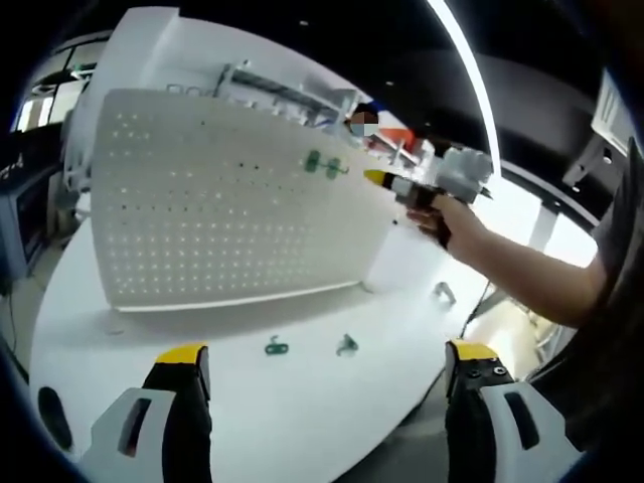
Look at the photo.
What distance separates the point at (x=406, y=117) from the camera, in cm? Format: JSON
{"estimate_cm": 350.2}
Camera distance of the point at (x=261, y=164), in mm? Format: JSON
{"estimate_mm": 314}
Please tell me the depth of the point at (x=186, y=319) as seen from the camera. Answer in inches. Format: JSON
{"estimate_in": 12.8}
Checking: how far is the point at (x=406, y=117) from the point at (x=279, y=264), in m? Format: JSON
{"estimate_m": 4.376}
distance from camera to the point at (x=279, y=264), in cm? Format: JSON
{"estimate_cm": 44.5}
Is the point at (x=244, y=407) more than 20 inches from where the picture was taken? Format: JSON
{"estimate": false}
